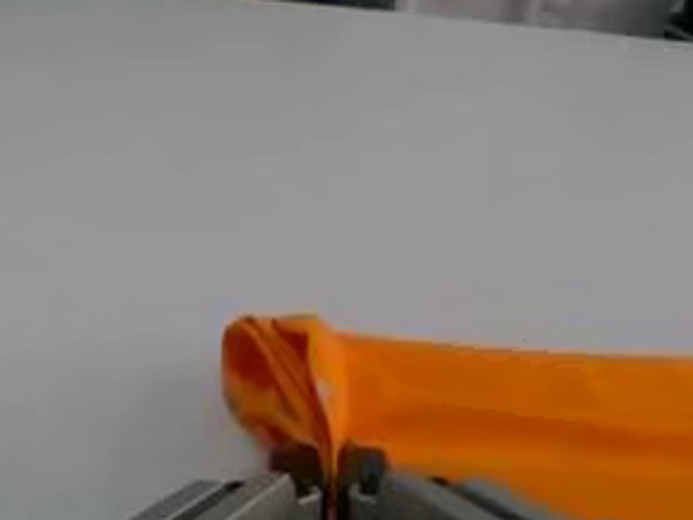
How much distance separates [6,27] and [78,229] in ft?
0.784

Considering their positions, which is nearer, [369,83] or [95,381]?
[95,381]

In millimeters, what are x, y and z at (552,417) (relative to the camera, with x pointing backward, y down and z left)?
(-276, 54, -70)

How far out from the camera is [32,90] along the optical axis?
1.406ft

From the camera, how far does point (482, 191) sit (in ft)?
1.331

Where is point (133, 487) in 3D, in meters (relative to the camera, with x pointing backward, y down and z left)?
(-0.227, 0.067, 0.063)

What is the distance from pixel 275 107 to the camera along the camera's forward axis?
0.452 metres

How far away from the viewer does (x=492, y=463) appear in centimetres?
26.5

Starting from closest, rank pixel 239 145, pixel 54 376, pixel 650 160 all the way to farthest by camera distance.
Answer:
pixel 54 376, pixel 239 145, pixel 650 160

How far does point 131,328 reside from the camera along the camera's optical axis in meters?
0.283

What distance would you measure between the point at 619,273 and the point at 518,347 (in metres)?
0.082

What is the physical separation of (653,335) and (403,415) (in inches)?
4.71

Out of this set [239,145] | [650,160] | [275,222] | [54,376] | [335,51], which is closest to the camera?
[54,376]

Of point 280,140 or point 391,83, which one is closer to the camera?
point 280,140

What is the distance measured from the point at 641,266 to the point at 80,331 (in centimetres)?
24.9

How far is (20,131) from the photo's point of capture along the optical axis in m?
0.388

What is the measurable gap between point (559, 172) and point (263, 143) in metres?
0.160

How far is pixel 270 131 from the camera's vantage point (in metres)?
0.428

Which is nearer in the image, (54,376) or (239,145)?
(54,376)

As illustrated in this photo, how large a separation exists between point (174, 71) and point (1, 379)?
27.0cm

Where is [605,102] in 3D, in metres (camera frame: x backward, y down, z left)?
(-0.527, -0.102, -0.167)

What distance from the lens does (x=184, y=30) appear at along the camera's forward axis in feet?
1.742

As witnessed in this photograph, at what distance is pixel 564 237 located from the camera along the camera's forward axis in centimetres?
38.1
